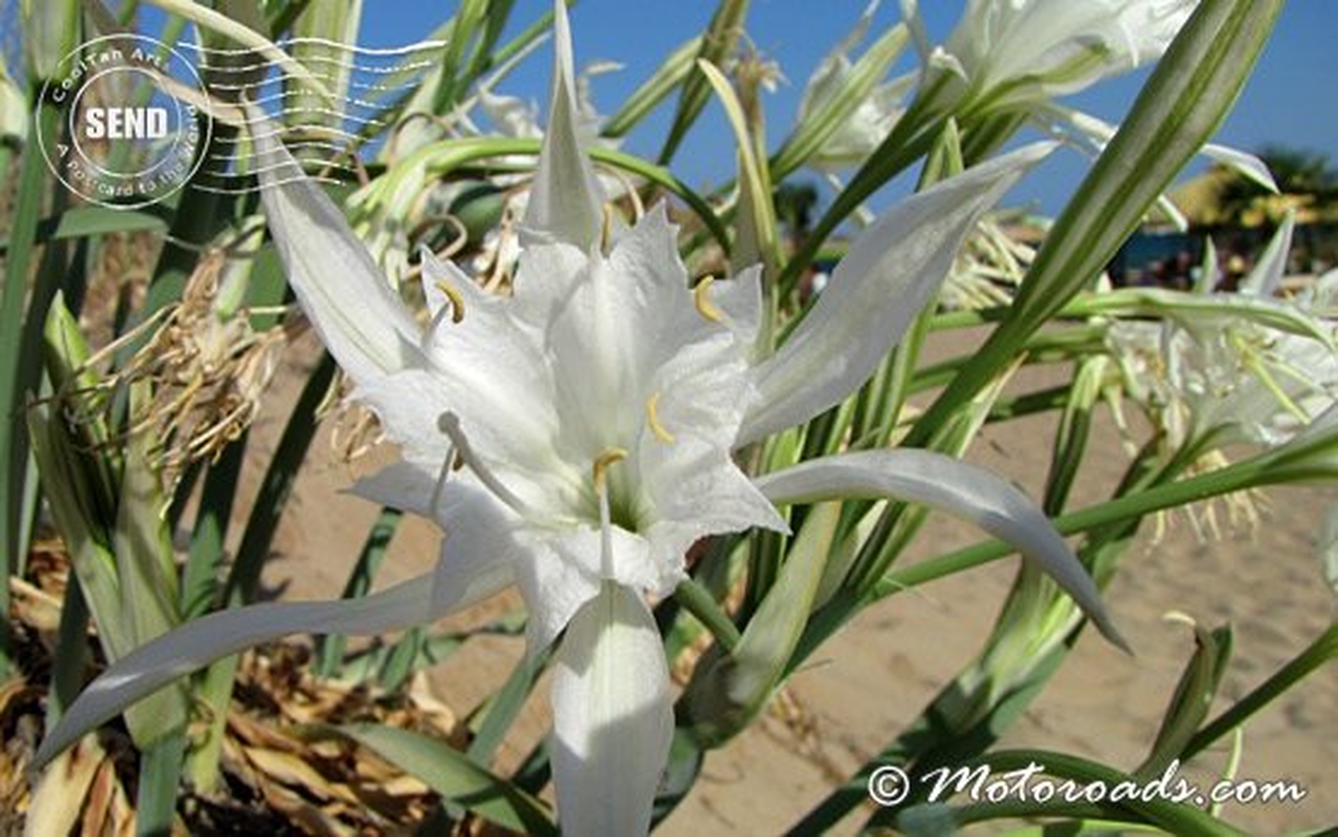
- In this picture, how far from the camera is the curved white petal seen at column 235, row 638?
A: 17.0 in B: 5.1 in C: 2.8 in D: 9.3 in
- D
